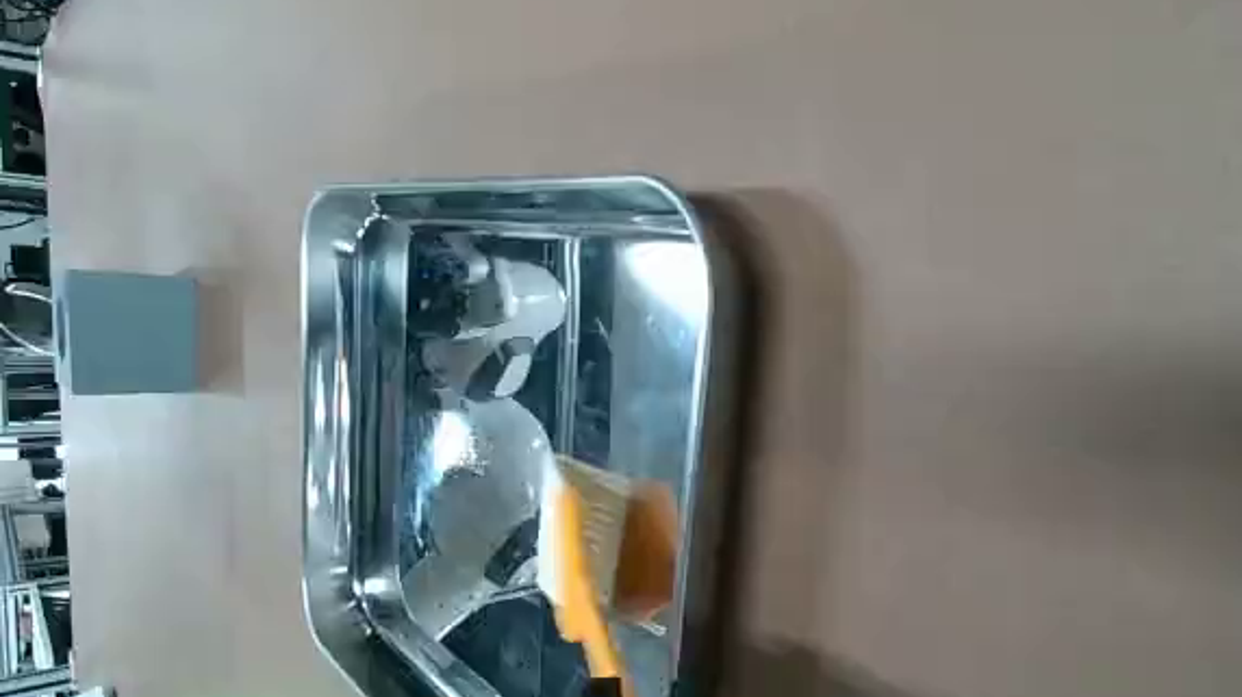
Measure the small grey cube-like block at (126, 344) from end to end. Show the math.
Physical size ≈ 9.0 cm
Edges: (125, 271), (127, 392)
Apparent size = √((127 - 125)² + (392 - 271)²) = 121 px
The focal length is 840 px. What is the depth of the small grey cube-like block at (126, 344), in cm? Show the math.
Depth = focal length × physical size / apparent size = 840 × 9.0 / 121 = 62.5 cm
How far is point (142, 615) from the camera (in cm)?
94.0
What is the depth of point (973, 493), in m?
0.15
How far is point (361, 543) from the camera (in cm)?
38.9
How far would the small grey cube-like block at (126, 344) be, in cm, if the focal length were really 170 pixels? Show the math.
Depth = focal length × physical size / apparent size = 170 × 9.0 / 121 = 12.6 cm
